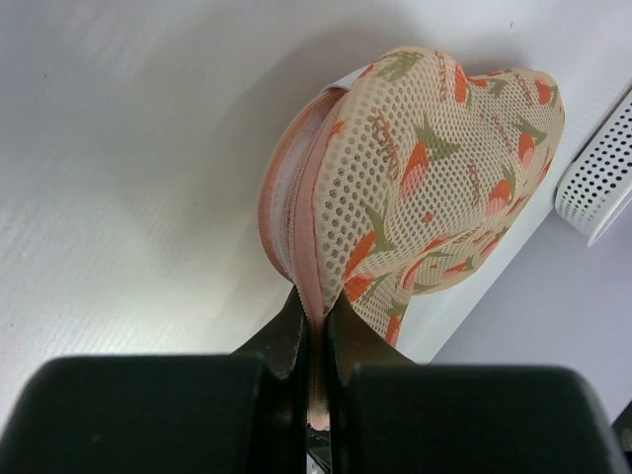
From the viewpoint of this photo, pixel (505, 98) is 20.9 cm away.
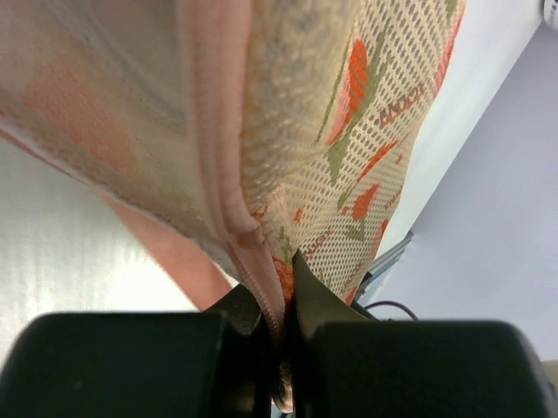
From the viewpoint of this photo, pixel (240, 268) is 9.0 cm away.
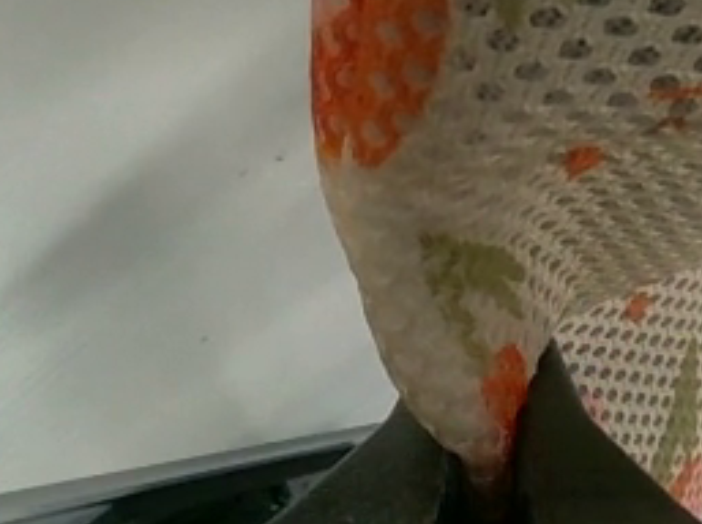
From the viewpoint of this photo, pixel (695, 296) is 16.3 cm away.
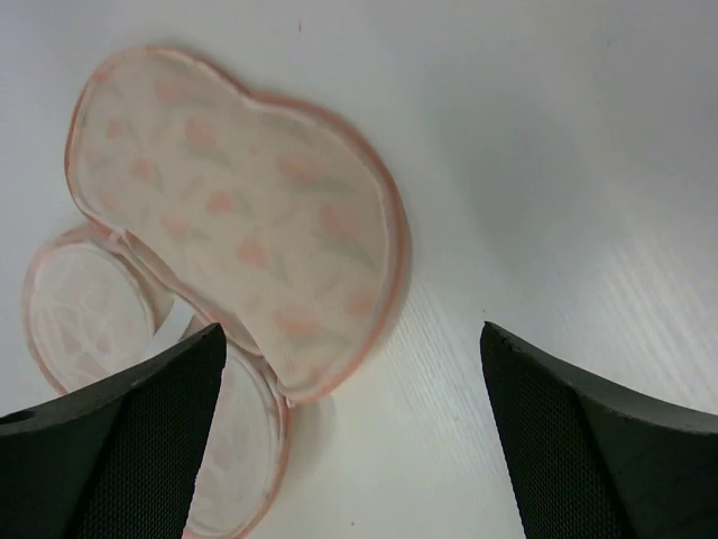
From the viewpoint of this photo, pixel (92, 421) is 7.5 cm away.
